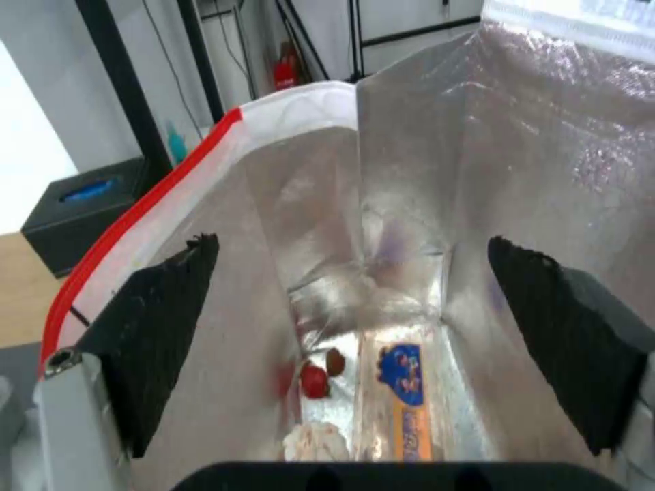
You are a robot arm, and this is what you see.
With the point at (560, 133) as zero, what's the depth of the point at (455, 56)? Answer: around 0.036 m
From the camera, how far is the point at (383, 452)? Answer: around 0.350 m
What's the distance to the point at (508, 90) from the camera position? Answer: around 0.236 m
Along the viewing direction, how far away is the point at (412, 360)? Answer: around 0.392 m
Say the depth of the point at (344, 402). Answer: around 0.381 m
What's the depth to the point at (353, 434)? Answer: around 0.362 m
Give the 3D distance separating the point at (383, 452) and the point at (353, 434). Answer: around 0.035 m
